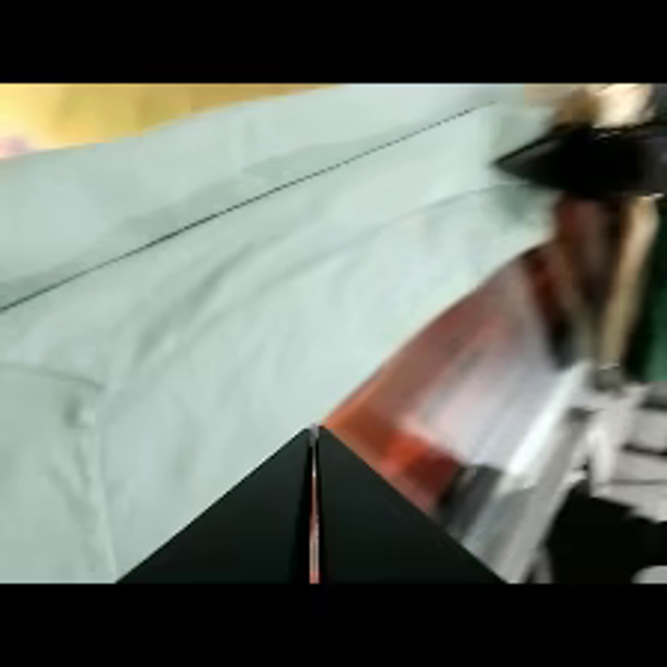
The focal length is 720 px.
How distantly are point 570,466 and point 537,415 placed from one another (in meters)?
0.10

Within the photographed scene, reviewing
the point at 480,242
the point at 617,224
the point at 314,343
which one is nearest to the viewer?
the point at 314,343

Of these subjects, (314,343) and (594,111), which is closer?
(314,343)

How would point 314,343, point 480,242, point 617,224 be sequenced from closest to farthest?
point 314,343, point 480,242, point 617,224

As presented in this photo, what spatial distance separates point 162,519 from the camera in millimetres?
327

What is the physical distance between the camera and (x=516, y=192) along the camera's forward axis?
24.08 inches

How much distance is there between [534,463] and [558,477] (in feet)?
0.16

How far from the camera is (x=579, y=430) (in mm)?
849

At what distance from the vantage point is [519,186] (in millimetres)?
615

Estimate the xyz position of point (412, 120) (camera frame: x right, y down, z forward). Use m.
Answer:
(0.064, -0.143, 0.454)

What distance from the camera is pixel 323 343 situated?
0.41m

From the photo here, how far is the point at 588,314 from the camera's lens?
2.850 ft

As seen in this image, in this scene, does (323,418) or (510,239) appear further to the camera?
(510,239)

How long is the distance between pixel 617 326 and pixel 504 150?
389 millimetres

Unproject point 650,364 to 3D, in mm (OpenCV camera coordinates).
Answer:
(415, 24, 873)

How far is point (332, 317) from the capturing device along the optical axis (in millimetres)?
411

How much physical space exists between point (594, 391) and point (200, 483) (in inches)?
27.98

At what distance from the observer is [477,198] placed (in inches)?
21.51

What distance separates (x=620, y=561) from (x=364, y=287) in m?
0.46

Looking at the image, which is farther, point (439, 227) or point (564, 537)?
point (564, 537)

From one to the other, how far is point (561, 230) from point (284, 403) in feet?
1.51

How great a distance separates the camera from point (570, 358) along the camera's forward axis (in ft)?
2.69

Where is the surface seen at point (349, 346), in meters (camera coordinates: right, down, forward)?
(0.024, 0.001, 0.432)
